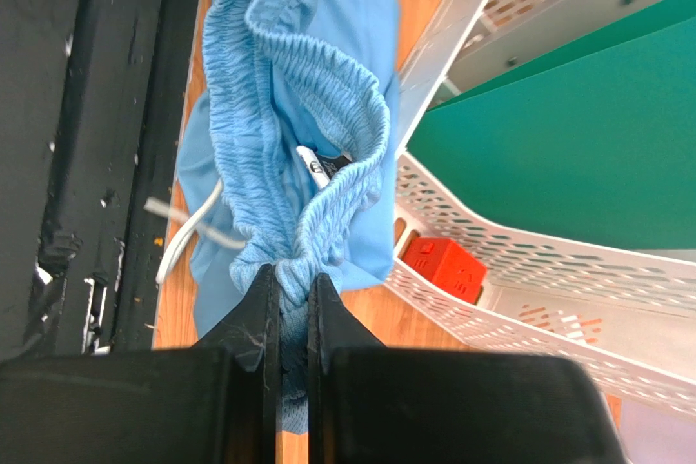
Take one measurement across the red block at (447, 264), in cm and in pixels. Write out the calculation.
Actual span: about 8.2 cm
Endpoints: (410, 242), (480, 284)
Span in the image = sqrt((480 - 410)^2 + (284 - 242)^2) = 82 px
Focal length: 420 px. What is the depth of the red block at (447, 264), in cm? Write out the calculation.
Distance = focal length * actual span / span in the image = 420 * 8.2 / 82 = 42.0 cm
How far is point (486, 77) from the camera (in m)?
0.383
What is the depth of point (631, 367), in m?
0.271
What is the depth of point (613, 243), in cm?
36.6
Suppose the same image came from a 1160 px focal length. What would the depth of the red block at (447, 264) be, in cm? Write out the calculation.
Distance = focal length * actual span / span in the image = 1160 * 8.2 / 82 = 116.0 cm
